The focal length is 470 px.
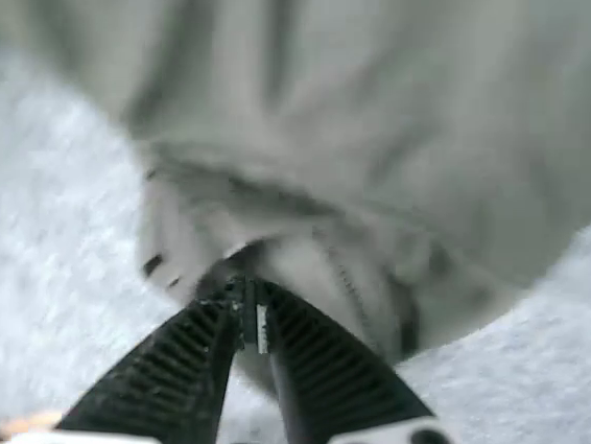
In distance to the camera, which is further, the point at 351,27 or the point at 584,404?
the point at 584,404

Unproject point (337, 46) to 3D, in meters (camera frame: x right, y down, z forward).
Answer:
(0.012, -0.050, 0.136)

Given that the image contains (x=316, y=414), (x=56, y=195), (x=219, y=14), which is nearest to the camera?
(x=316, y=414)

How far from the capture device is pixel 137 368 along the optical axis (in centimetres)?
9.4

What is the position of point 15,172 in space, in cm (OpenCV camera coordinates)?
(-9.5, -1.7, 16.1)

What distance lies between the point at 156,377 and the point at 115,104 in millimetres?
88

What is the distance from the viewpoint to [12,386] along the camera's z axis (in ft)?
0.68

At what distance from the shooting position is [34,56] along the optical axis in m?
0.14

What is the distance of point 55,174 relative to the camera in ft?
0.53

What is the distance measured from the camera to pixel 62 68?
5.48 inches

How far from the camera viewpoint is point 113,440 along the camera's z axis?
2.99 inches

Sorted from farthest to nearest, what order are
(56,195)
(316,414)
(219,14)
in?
(56,195) > (219,14) > (316,414)

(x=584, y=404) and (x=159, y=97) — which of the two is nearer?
(x=159, y=97)

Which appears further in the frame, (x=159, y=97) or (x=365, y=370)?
(x=159, y=97)

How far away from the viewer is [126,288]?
0.18 m

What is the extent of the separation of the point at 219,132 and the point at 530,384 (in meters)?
0.16

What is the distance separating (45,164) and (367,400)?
0.13 m

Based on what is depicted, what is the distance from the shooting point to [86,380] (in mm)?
205

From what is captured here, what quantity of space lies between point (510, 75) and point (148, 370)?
0.402 ft

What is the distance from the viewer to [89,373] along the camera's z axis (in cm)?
20.3

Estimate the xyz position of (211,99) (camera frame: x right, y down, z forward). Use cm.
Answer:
(-2.5, -3.7, 14.2)

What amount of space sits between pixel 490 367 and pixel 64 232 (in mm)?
173

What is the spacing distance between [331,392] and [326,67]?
90mm
